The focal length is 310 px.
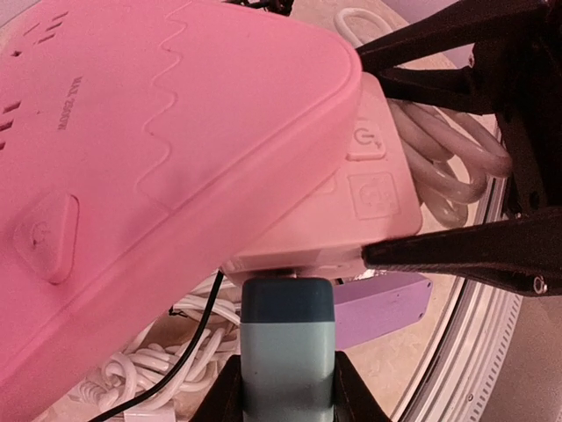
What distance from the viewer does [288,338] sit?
0.251 ft

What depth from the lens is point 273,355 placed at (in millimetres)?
75

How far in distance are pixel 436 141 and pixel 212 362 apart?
21.0 centimetres

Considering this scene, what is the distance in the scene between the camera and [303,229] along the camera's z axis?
75mm

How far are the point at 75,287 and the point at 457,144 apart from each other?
0.11 meters

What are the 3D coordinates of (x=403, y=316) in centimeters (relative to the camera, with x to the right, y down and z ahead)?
(11.8, 10.2, 27.3)

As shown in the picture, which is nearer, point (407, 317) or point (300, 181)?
point (300, 181)

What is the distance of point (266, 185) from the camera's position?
0.05 meters

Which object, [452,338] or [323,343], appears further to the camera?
[452,338]

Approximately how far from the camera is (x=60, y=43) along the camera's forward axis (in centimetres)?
6.0

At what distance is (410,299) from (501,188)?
0.35 metres

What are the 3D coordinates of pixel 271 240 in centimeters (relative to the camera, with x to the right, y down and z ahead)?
(-0.2, 0.7, 7.4)

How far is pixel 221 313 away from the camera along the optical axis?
0.22 metres

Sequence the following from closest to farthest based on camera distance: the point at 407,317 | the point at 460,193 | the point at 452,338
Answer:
the point at 460,193
the point at 407,317
the point at 452,338

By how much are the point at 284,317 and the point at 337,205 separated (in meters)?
0.03

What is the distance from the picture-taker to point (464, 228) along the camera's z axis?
6.5 cm

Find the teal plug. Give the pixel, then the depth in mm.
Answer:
(289,347), 76 mm

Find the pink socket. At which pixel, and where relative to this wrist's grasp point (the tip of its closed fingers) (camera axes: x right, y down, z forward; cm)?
[176, 149], offset (-1.8, -6.1, -4.7)

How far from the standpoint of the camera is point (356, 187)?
0.08 m
